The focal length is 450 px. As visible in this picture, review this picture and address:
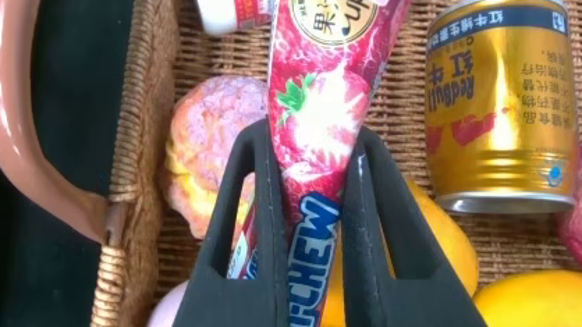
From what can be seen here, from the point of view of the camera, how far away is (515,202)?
198 millimetres

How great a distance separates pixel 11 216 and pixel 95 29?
11.3 centimetres

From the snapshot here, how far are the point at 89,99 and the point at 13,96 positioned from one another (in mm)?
134

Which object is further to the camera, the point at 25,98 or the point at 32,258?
the point at 32,258

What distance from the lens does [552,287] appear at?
204 mm

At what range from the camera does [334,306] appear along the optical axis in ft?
0.614

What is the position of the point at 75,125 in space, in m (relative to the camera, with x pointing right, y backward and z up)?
(-0.118, -0.242, 0.021)

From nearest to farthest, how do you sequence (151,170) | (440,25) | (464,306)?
(464,306) < (151,170) < (440,25)

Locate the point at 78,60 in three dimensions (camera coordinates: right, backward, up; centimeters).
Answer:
(-12.1, -25.0, 5.8)

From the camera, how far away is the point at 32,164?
0.405ft

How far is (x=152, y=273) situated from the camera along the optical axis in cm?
20.8

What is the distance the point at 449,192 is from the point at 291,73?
0.131 metres

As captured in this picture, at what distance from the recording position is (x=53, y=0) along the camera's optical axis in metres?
0.256

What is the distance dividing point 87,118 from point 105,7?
6.9 centimetres

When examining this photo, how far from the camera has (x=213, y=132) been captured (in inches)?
7.15

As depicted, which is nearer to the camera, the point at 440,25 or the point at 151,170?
the point at 151,170

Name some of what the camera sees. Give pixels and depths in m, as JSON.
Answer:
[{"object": "pink candy packet", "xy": [327, 82], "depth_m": 0.102}]

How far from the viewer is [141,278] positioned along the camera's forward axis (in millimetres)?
189
